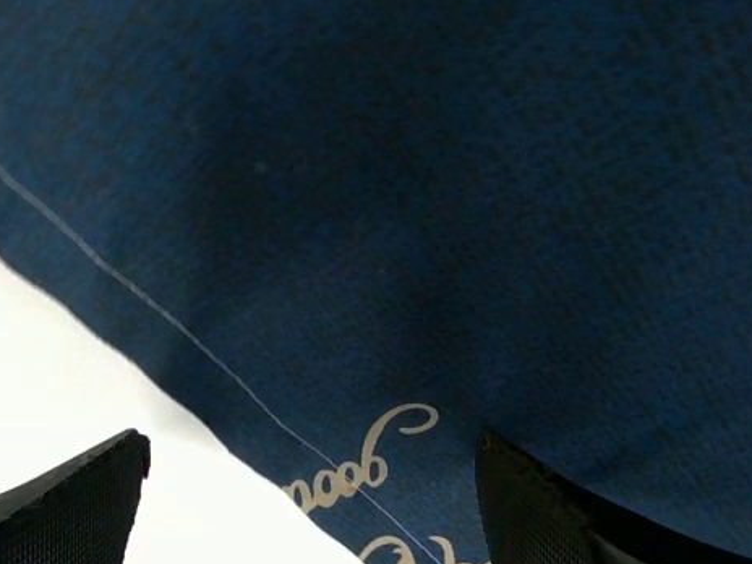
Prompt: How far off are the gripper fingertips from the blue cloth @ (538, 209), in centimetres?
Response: 7.4

